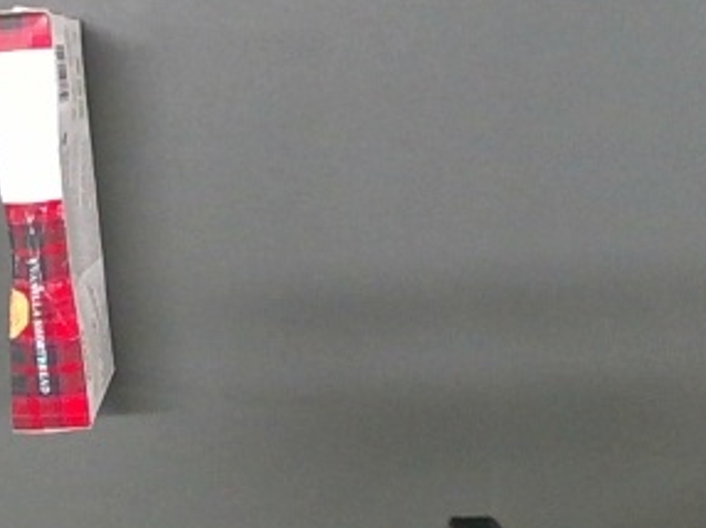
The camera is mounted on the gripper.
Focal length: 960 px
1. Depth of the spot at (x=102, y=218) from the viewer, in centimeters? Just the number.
51.9
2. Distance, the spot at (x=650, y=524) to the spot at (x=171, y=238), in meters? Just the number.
0.336
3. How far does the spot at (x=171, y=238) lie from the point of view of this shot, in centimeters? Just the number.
52.8
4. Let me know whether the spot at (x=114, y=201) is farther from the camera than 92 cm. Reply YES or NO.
NO
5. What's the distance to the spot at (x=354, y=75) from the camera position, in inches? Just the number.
20.5
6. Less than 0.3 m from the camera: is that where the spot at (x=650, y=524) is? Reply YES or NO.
NO
